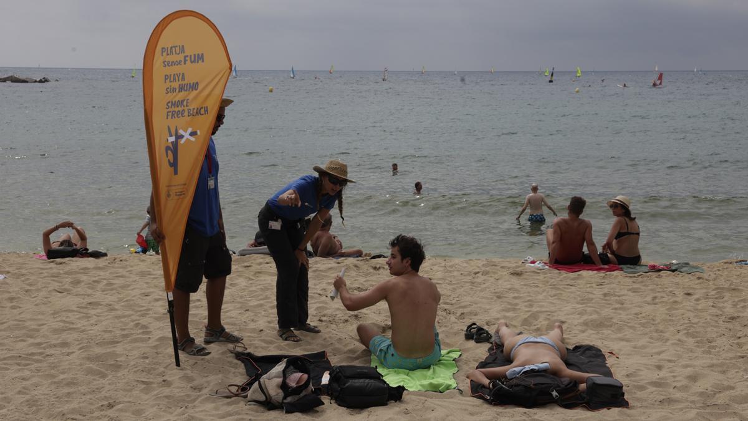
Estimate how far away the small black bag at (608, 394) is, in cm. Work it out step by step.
Edge pixels: (584, 392), (624, 392)
Actual span ≈ 26.6 cm
Span in the image = 624 − 584 = 40 px
Focal length ≈ 670 px
Depth = focal length × actual span / span in the image = 670 × 26.6 / 40 = 445.6 cm
